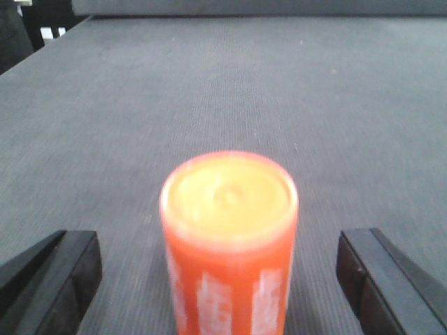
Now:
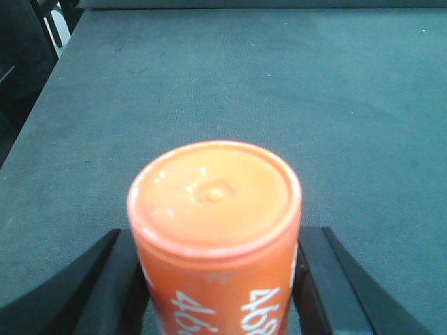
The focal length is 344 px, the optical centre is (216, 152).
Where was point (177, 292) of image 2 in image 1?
moved
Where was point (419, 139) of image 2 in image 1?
out of view
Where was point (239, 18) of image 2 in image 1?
[278, 23]
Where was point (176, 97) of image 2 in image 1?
[182, 93]
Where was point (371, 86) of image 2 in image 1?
out of view
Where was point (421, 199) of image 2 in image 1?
out of view
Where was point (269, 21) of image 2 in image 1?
[321, 25]
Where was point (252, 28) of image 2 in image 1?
[297, 30]
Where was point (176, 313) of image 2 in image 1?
moved
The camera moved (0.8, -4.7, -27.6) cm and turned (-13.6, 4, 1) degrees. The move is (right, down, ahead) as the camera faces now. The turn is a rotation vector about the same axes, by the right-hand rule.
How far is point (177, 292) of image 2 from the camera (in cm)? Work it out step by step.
Same point in image 1: it moved, so can't triangulate
Estimated depth ≈ 8.7 cm
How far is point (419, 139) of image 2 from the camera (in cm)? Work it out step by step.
Same point in image 1: out of view, so can't triangulate
Estimated depth ≈ 55.3 cm
